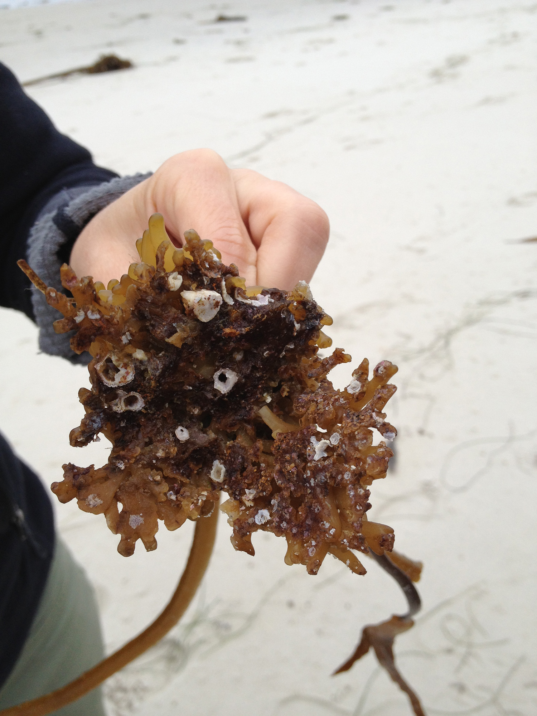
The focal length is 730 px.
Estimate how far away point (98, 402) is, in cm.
23.6
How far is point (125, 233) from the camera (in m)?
0.324
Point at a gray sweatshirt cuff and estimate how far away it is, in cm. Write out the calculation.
Pixel: (51, 242)
Edges: (41, 350), (84, 187)
Span in pixels = sqrt((84 - 41)**2 + (350 - 187)**2) = 169 px
Actual span ~ 8.0 cm
Distance = focal length * actual span / span in pixels = 730 * 8.0 / 169 = 34.6 cm
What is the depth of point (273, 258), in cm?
28.8
